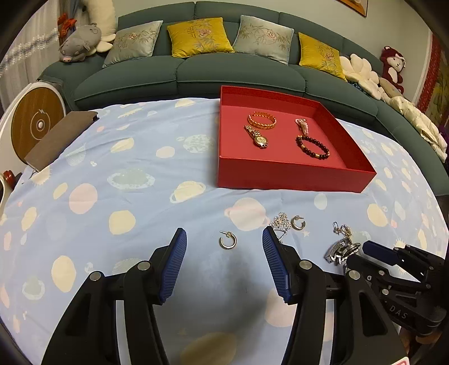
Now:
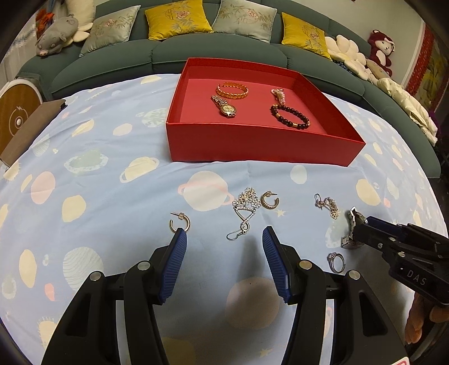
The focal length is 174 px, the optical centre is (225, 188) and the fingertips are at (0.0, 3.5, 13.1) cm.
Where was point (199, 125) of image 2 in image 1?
[244, 160]
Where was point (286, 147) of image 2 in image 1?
[312, 179]
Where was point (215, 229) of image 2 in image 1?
[255, 246]
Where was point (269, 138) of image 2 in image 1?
[297, 172]
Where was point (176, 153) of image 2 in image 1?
[222, 181]
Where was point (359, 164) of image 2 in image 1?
[370, 190]
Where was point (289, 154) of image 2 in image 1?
[313, 184]
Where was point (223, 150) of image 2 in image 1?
[261, 180]
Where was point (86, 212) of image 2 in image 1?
[135, 227]
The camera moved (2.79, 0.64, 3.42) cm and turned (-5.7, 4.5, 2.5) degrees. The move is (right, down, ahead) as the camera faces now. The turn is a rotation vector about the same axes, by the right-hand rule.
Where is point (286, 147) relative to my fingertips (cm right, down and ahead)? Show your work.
Same point in image 1: (312, 179)
Lens distortion: small
Without the rotation = (312, 179) rotated by (5.7, -4.5, -2.5) degrees = (296, 159)
Shift in y = 159 - 147 = 12 px
Pixels from centre = 159 - 188 = -29 px
Depth = (focal length × move down - pixels from centre × move ahead) / shift = (174 × 0.64 - (-29) × 3.42) / 12 = (111.36 - (-99.18)) / 12 = 210.54 / 12 = 17.5 cm
Right of the camera ≈ 6.6 cm
Down from the camera ≈ -4.4 cm
From the fingertips = (right, down, depth) - fingertips = (6.6, -4.4, 17.5) - (0.0, 3.5, 13.1) = (6.6, -7.9, 4.4) cm
Between the fingers? no
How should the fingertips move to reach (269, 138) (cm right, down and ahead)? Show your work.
Same point in image 1: (297, 172)
Lens distortion: too large to triangulate
Depth by eye ≈ 15.5 cm
Right of the camera ≈ 4.1 cm
Down from the camera ≈ -4.7 cm
From the fingertips = (right, down, depth) - fingertips = (4.1, -4.7, 15.5) - (0.0, 3.5, 13.1) = (4.1, -8.2, 2.4) cm
Between the fingers? no
